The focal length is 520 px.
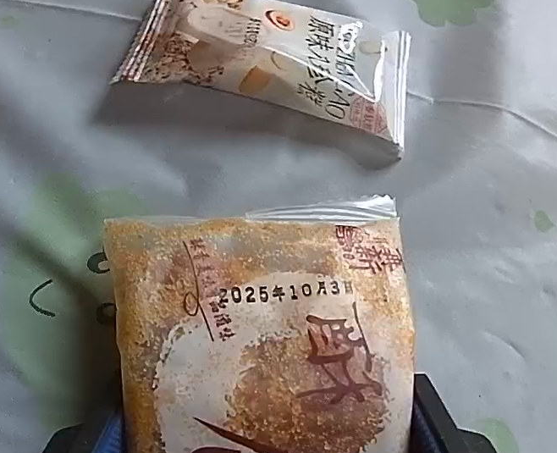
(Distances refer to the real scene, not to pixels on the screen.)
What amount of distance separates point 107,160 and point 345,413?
0.306 ft

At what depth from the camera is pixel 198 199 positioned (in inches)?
5.51

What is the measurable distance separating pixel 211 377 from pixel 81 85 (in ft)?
0.333

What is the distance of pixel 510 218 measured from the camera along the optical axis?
15.4 centimetres

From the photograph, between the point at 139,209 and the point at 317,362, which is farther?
the point at 139,209

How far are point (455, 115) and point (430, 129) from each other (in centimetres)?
1.3

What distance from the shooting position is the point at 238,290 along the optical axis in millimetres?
108

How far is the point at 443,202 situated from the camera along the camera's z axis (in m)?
0.152

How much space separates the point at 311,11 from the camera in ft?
0.541

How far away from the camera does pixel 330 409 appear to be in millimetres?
98

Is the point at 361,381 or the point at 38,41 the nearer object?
the point at 361,381

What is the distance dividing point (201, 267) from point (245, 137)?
54mm

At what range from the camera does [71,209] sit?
133 mm

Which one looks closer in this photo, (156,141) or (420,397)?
(420,397)

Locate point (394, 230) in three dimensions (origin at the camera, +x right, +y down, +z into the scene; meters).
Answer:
(0.028, 0.001, 0.122)

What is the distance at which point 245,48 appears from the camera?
0.469 ft

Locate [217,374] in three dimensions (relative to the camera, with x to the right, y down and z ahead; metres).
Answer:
(-0.012, 0.029, 0.099)
